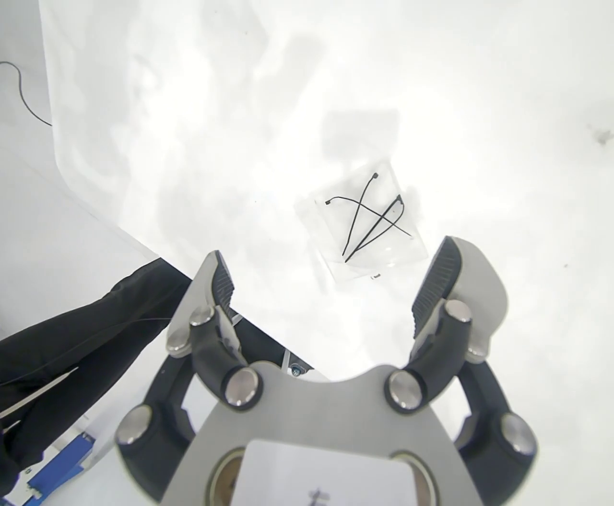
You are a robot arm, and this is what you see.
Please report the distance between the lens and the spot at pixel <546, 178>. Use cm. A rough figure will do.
17
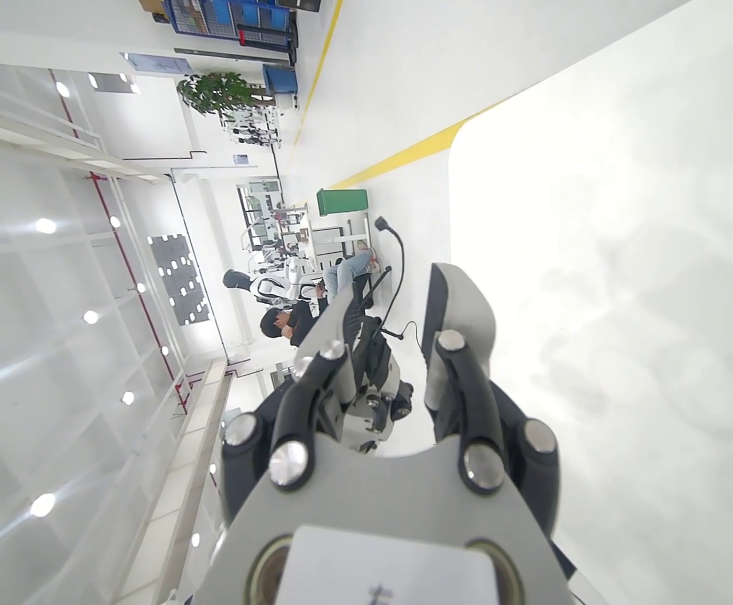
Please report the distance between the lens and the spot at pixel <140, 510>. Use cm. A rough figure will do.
422
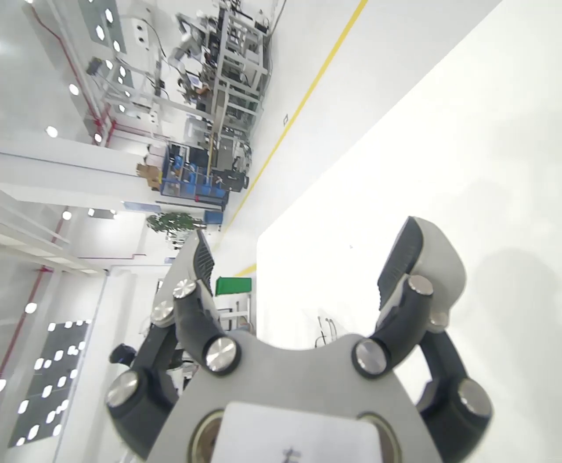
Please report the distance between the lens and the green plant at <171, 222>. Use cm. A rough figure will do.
505
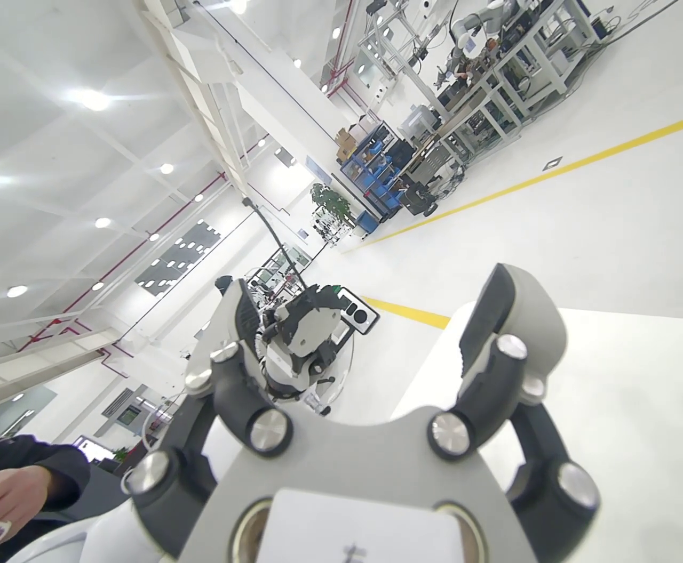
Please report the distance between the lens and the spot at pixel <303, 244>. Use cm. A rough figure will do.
757
